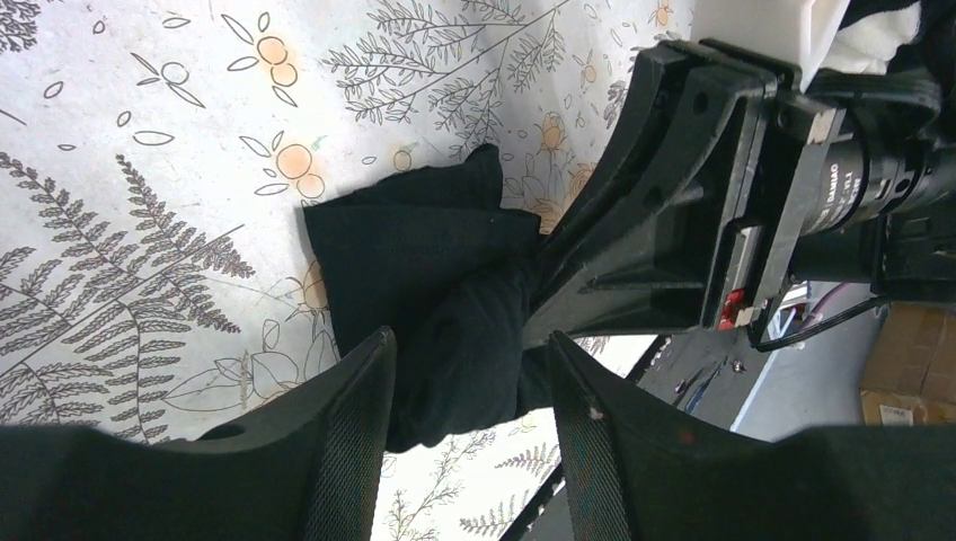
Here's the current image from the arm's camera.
Is the flowery table cover at x=201, y=115 neither left of the centre nor in the exact middle of the photo?
no

If the left half of the photo were blacked out, could you still see the part of the flowery table cover at x=201, y=115?
no

